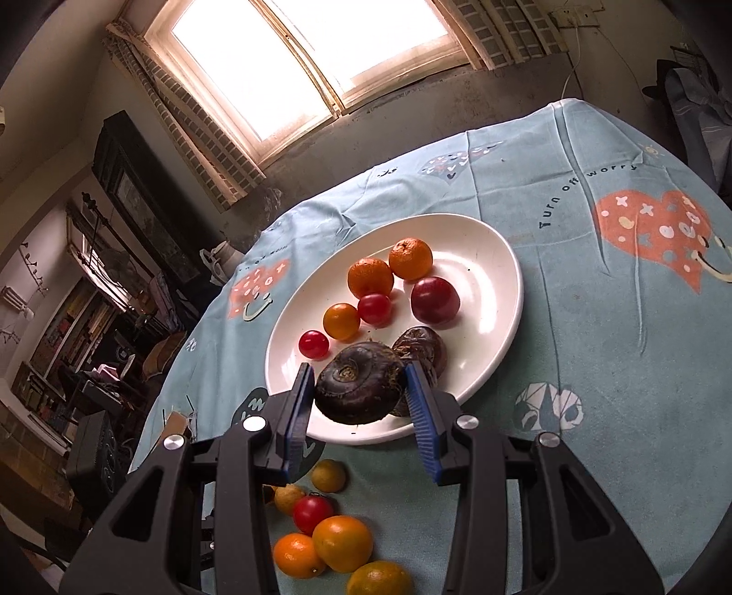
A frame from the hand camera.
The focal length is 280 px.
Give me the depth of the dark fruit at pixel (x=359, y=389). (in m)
approximately 0.114 m
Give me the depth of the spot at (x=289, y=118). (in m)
approximately 1.027 m
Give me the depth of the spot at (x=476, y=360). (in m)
approximately 0.182 m
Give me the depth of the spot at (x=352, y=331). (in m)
approximately 0.266 m
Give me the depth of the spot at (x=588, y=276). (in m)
approximately 0.165 m
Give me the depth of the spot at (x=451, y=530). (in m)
approximately 0.118 m
